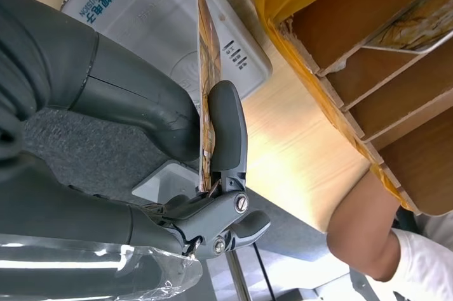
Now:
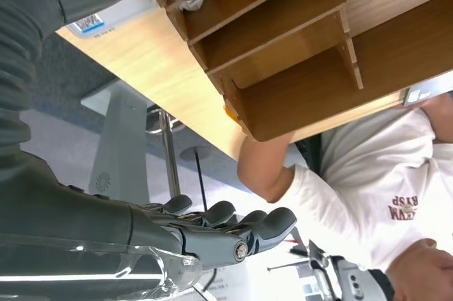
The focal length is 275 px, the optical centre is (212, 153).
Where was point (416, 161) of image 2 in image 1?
out of view
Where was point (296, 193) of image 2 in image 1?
[411, 265]
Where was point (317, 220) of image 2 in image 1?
[452, 297]
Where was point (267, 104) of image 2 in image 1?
[422, 165]
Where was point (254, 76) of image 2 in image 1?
[390, 135]
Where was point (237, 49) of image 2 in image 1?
[403, 104]
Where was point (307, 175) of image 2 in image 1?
[414, 240]
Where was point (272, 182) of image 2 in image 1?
[378, 253]
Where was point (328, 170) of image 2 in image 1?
[430, 228]
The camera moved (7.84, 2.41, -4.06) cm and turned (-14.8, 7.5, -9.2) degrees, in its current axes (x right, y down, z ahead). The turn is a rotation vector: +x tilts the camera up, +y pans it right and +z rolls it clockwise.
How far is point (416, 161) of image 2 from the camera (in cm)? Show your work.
Same point in image 1: out of view, so can't triangulate
Estimated depth ≈ 73.7 cm
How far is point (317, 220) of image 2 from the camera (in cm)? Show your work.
Same point in image 1: (452, 297)
Lens distortion: small
Without the rotation = (452, 297) rotated by (14.8, -7.5, 9.2) degrees = (360, 234)
Shift in x = 360 - 317 = 43 px
Pixels from centre = 360 - 212 = 148 px
Depth = (focal length × move right - pixels from centre × move ahead) / shift = (275 × 7.84 - 148 × (-4.06)) / 43 = (2156 - (-600.88)) / 43 = 2756.88 / 43 = 64.1 cm
